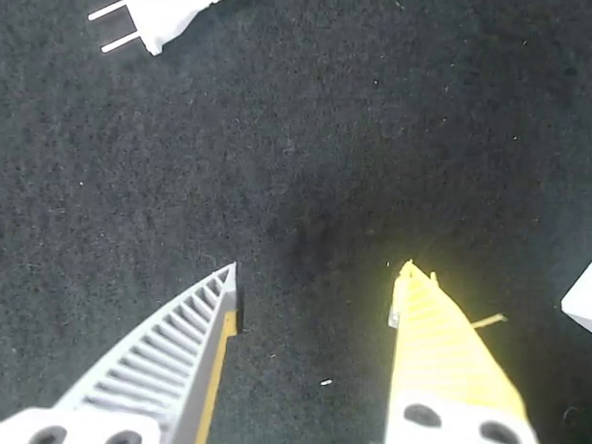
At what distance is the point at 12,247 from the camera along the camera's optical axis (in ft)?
0.543

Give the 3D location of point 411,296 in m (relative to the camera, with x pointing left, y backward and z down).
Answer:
(-0.030, -0.116, 0.020)

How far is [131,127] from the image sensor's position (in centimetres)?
16.6

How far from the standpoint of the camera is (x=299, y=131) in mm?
164

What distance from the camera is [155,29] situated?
0.158 m

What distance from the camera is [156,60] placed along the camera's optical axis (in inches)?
6.60

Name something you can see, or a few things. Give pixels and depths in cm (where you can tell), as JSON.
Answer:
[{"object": "black cloth-covered table", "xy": [393, 124], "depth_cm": 16.3}, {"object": "white block", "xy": [588, 301]}, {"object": "white two-prong plug", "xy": [166, 12], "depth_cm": 15.6}]

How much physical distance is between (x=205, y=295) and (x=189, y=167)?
6.7 centimetres

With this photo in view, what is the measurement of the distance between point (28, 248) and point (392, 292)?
13.7 cm

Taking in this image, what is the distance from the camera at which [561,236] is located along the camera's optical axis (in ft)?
0.524

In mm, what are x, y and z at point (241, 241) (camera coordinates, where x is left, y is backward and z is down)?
(20, -163, 7)

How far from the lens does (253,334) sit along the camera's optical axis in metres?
0.161

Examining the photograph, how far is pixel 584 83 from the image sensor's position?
0.162m

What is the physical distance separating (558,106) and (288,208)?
10.5 centimetres

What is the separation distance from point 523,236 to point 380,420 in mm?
83
